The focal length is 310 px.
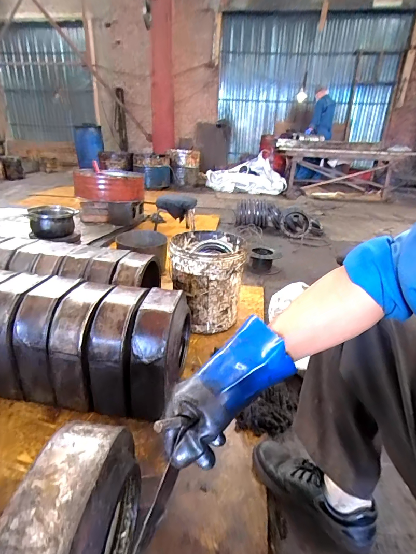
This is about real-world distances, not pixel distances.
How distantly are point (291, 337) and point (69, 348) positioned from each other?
58.6cm

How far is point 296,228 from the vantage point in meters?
2.775

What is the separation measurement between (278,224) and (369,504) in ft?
7.743

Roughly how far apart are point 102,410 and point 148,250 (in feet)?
2.966

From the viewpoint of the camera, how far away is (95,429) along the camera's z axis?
0.481 metres

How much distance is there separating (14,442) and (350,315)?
83.1 cm

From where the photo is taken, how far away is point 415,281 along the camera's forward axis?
0.346 metres

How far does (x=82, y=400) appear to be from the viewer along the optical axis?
2.849 feet

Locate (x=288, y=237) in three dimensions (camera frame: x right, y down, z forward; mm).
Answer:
(667, -324, 2563)

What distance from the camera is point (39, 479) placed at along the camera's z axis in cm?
39.6

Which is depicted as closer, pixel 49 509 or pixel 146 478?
pixel 49 509

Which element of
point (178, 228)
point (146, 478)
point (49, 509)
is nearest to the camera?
point (49, 509)

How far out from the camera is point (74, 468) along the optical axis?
1.352ft

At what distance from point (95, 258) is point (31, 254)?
0.234m

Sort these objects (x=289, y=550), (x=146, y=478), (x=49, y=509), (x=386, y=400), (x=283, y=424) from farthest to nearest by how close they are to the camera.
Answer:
(x=283, y=424)
(x=146, y=478)
(x=289, y=550)
(x=386, y=400)
(x=49, y=509)

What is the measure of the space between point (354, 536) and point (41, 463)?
58.0 centimetres

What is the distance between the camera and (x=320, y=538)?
0.618 m

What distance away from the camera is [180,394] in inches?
15.34

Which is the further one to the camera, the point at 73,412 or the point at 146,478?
the point at 73,412

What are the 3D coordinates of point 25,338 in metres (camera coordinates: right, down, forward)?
(-0.468, 0.158, 0.796)

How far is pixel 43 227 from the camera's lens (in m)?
1.636

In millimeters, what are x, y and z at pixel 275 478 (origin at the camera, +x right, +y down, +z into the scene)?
(148, 444, 681)
